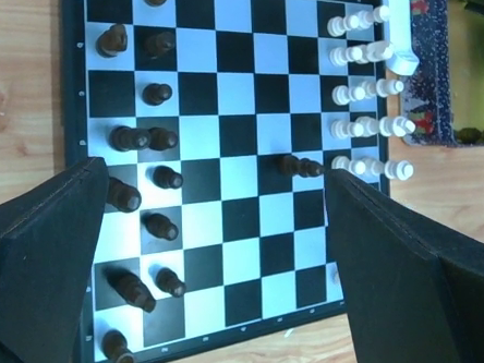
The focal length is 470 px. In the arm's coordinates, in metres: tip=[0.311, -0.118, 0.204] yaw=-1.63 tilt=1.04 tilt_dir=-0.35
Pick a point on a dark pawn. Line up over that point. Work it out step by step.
Dark pawn: pixel (122, 196)
Going straight down, the gripper lands at: (90, 165)
Gap right in the picture ≈ 0.006 m
Gap up in the picture ≈ -0.018 m
Picture right, in the arm's axes = (cos(yaw), sin(yaw)) = (cos(-1.63), sin(-1.63)) = (-0.059, -0.998)
Picture up, in the arm's axes = (-sin(yaw), cos(yaw)) = (0.998, -0.059)
Move = gap right × picture right + gap up × picture up = 0.006 × (-0.059, -0.998) + (-0.018) × (0.998, -0.059) = (-0.018, -0.005) m
Target = tip + move = (0.311, -0.118) + (-0.018, -0.005) = (0.293, -0.123) m
Distance to move = √((-0.018)² + (-0.005)²) = 0.019 m
Lined up already (within 0.02 m)? 0.019 < 0.02, so yes
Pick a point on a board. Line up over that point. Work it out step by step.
Board: pixel (251, 110)
Going straight down, the gripper lands at: (90, 165)
Gap right in the picture ≈ 0.117 m
Gap up in the picture ≈ 0.043 m
Picture right, in the arm's axes = (cos(yaw), sin(yaw)) = (cos(-1.63), sin(-1.63)) = (-0.059, -0.998)
Picture up, in the arm's axes = (-sin(yaw), cos(yaw)) = (0.998, -0.059)
Move = gap right × picture right + gap up × picture up = 0.117 × (-0.059, -0.998) + 0.043 × (0.998, -0.059) = (0.036, -0.119) m
Target = tip + move = (0.311, -0.118) + (0.036, -0.119) = (0.347, -0.237) m
Distance to move = √(0.036² + (-0.119)²) = 0.124 m
Lined up already (within 0.02 m)? 0.124 ≥ 0.02, so no
